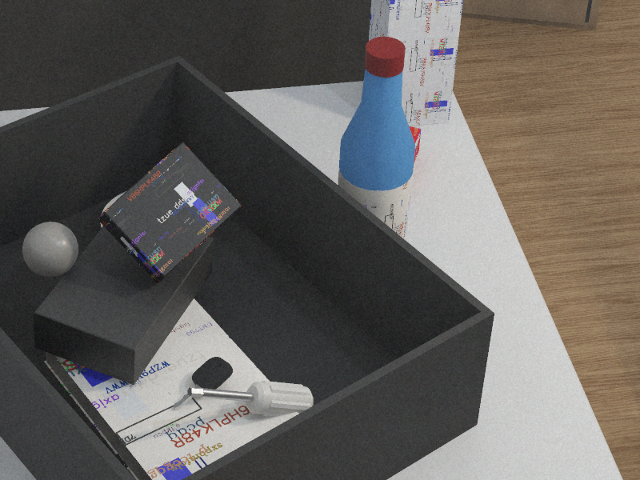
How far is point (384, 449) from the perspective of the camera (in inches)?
44.53

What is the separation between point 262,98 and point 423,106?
0.160m

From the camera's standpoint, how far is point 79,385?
1181mm

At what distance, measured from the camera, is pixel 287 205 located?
1.291m

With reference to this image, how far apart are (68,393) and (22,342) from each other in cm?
6.9

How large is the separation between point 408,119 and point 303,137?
102 millimetres

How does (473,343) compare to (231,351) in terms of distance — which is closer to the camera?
(473,343)

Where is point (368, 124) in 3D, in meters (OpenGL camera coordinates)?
(0.038, 0.090, -1.207)

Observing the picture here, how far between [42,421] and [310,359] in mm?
251

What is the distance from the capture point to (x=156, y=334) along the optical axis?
119.3 centimetres

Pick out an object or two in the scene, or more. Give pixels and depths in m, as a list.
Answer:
- ball [50,249]: 1.184 m
- screwdriver [264,398]: 1.149 m

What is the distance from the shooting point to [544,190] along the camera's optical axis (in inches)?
93.59

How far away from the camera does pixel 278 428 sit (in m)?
1.033

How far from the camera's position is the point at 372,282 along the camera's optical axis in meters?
1.232

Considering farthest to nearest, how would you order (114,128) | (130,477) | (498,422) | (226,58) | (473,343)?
(226,58), (114,128), (498,422), (473,343), (130,477)

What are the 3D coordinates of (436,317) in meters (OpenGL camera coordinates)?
(0.088, -0.058, -1.176)

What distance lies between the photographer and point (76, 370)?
119.2 centimetres

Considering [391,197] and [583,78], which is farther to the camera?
[583,78]
